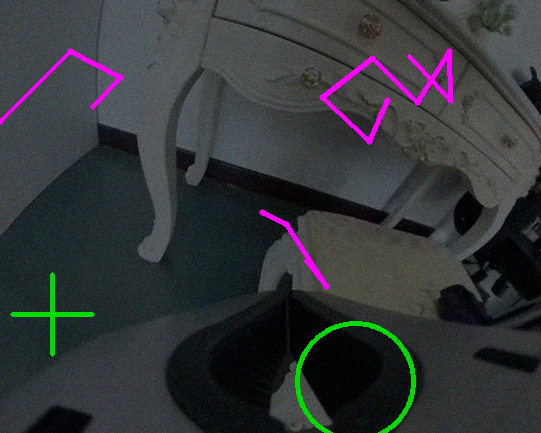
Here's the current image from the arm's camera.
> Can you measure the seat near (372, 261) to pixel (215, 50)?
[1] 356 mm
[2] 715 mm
[1] 356 mm
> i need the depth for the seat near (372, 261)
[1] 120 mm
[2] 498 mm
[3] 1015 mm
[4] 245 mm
[4] 245 mm
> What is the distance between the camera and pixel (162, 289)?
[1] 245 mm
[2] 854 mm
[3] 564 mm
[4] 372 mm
[3] 564 mm
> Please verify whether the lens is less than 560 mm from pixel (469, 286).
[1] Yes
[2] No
[1] Yes
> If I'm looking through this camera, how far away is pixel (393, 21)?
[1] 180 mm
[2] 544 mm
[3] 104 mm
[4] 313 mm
[1] 180 mm
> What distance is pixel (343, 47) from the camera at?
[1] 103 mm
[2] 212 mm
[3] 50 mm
[2] 212 mm
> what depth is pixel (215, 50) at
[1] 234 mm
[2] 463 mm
[1] 234 mm
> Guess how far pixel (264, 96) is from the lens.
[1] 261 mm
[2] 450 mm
[1] 261 mm
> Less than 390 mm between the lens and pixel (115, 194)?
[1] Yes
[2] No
[2] No
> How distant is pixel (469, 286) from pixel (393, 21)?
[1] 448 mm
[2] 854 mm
[1] 448 mm
